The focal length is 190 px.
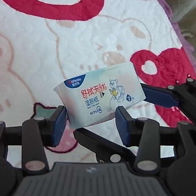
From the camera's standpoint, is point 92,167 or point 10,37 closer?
point 92,167

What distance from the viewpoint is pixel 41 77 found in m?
0.280

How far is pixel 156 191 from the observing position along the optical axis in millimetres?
54

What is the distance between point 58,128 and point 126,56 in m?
0.278

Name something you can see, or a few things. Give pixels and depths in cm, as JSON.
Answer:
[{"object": "bear blanket", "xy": [37, 41], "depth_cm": 28.7}, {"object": "white wet wipes pack", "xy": [101, 97], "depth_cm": 16.8}]

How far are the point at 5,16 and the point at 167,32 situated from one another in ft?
1.186

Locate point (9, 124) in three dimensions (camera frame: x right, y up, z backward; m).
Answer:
(-0.122, -0.040, -0.247)

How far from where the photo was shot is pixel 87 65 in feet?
1.046

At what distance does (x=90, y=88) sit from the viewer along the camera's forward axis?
163 millimetres

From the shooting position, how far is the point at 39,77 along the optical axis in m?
0.279

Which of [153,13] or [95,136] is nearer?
[95,136]

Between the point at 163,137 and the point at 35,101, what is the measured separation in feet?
0.698

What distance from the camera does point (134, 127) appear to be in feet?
0.370

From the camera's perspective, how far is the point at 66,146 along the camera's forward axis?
10.73 inches

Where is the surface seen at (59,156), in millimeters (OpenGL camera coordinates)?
(-54, -86, -265)

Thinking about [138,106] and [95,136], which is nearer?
[95,136]

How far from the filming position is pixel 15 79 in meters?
0.262

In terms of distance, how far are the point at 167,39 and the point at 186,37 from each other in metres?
0.412
